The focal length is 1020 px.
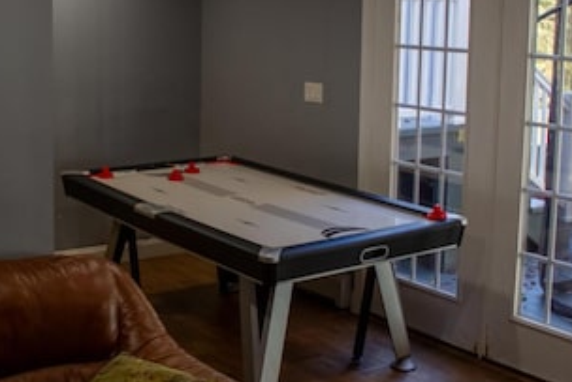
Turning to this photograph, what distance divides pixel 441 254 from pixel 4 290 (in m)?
2.59

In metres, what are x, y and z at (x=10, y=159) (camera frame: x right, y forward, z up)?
(-0.90, 3.29, 0.10)

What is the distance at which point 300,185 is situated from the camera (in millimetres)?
5214

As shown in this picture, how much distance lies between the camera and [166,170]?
5511mm

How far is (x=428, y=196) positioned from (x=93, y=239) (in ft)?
7.36

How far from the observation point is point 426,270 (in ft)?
17.0

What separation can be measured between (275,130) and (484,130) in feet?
5.19

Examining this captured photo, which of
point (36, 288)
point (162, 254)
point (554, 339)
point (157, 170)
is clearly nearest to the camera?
point (36, 288)

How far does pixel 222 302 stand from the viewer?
5.65 metres

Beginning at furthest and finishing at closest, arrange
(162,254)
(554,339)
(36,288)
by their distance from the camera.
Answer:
(162,254) > (554,339) > (36,288)

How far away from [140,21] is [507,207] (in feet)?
8.75

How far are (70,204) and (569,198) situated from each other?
3038 mm

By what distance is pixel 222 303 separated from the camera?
5.62 metres

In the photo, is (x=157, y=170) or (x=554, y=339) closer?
(x=554, y=339)

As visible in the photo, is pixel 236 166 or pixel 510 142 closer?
pixel 510 142

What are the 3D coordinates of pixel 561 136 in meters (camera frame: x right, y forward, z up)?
(1.19, 4.47, 0.24)

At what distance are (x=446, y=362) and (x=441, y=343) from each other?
0.23 metres

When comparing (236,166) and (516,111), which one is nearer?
(516,111)

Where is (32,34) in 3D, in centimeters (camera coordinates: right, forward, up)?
(-82, 326, 51)

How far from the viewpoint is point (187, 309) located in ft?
18.1

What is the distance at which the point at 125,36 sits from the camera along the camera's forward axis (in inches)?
244

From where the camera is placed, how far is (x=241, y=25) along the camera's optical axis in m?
6.16

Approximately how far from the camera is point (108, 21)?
610 centimetres
